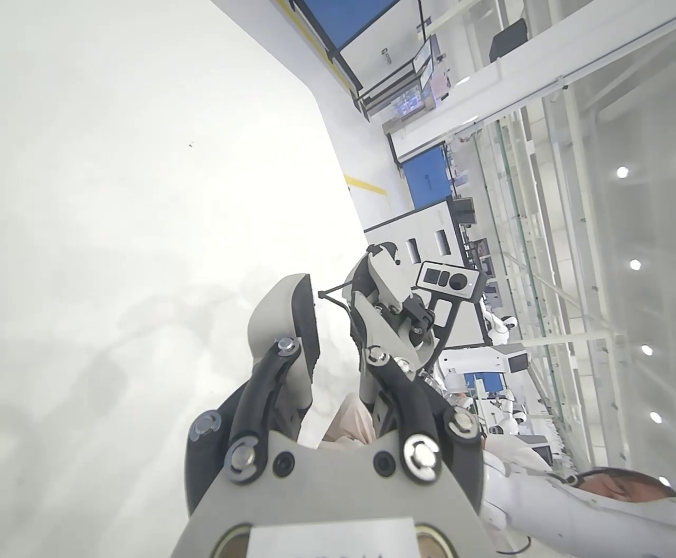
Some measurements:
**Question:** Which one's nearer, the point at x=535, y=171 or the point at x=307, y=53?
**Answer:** the point at x=307, y=53

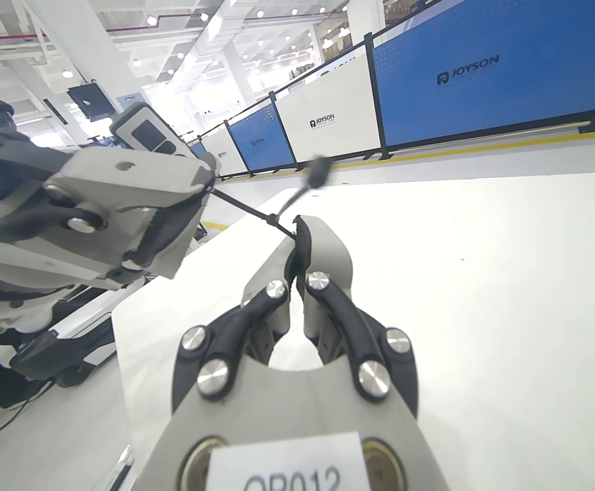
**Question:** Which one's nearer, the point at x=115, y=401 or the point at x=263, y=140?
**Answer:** the point at x=115, y=401

